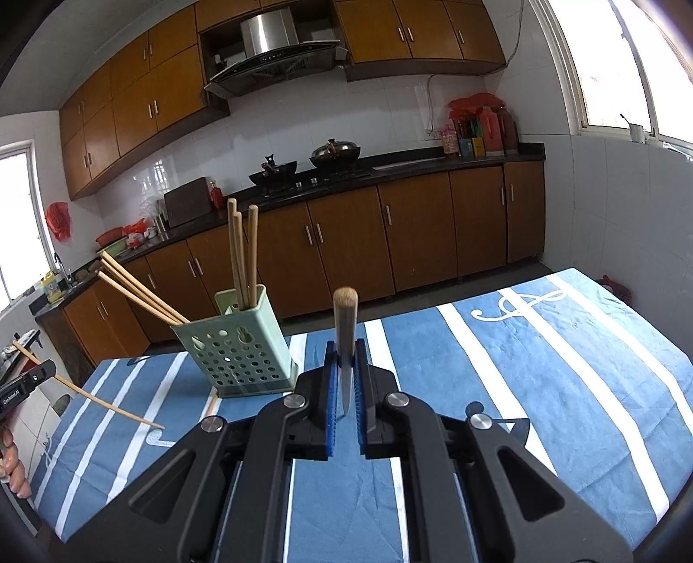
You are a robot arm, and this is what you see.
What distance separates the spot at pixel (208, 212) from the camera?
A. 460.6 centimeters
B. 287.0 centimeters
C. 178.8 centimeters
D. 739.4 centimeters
C.
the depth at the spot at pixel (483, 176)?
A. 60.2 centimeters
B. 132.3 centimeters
B.
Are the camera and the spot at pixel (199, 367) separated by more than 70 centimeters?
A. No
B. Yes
A.
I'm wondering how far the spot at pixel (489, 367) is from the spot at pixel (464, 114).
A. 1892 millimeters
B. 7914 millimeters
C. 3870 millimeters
A.
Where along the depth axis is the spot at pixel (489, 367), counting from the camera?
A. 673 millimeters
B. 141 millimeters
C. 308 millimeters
C.
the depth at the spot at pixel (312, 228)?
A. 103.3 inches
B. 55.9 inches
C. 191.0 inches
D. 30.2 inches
B.
